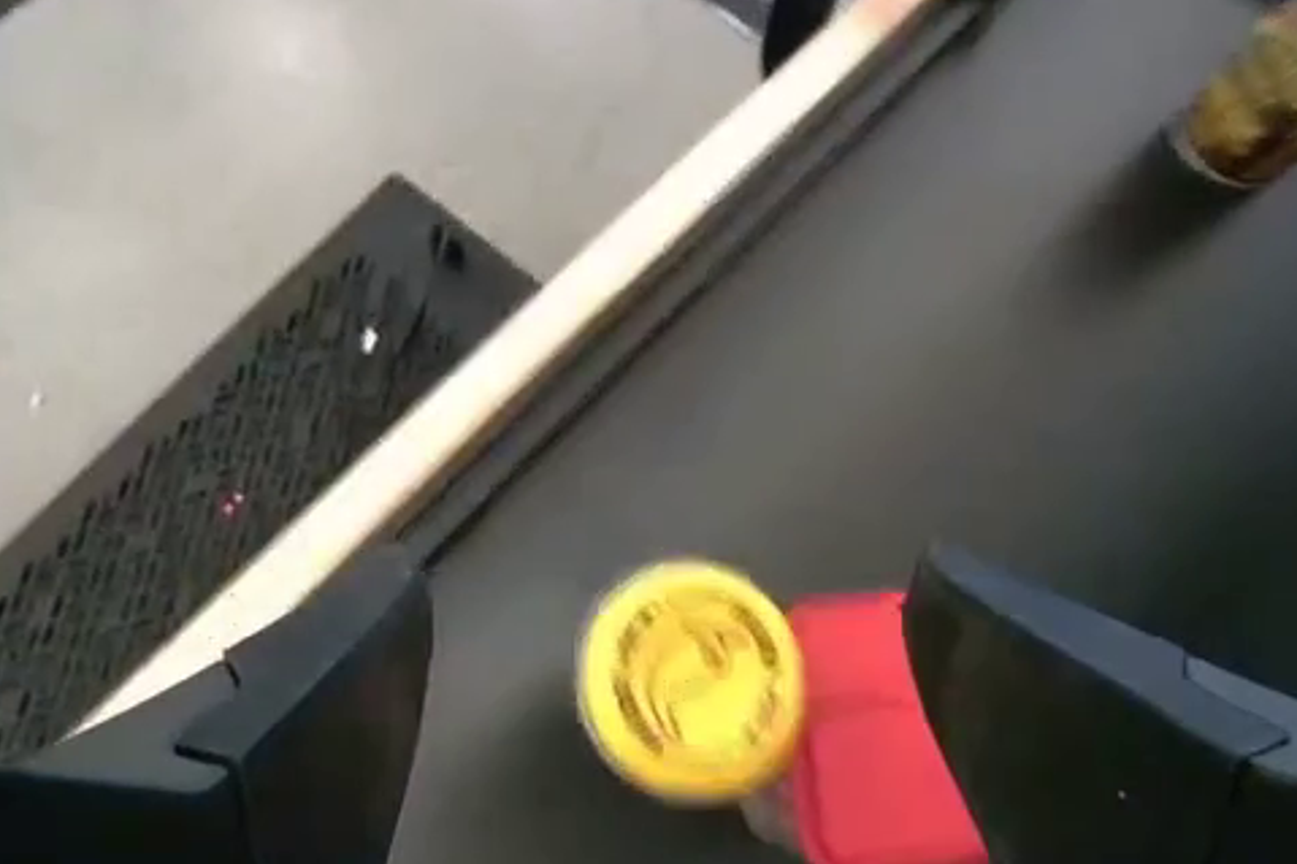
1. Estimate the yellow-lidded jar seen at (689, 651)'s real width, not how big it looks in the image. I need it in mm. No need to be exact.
Around 49 mm across.
